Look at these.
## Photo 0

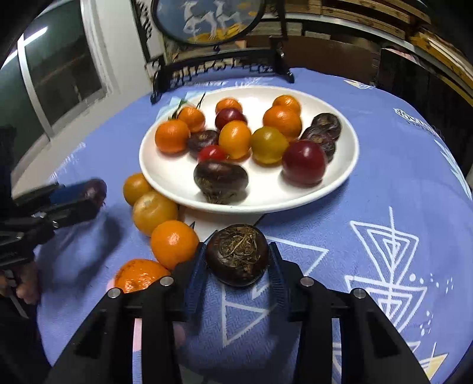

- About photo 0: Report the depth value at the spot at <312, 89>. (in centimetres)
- That's 35.9 cm.
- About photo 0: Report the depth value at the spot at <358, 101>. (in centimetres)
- It's roughly 30.3 cm from the lens.
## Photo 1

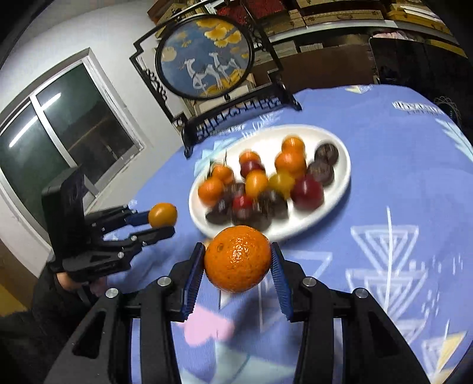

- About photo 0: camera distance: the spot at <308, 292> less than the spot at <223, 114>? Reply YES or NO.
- YES.
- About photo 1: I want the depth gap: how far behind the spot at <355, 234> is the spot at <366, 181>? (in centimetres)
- About 3.7 cm.
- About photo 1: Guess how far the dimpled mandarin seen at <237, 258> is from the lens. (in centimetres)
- Looks like 10.3 cm.
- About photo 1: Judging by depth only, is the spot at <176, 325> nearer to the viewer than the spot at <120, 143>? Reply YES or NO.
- YES.
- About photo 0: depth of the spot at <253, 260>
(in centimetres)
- Somewhere near 10.5 cm.
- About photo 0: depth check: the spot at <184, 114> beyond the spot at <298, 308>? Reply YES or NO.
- YES.
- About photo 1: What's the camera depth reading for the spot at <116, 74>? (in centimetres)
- 94.1 cm.
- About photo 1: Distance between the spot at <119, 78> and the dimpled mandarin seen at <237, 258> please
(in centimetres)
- Around 164.4 cm, point to point.
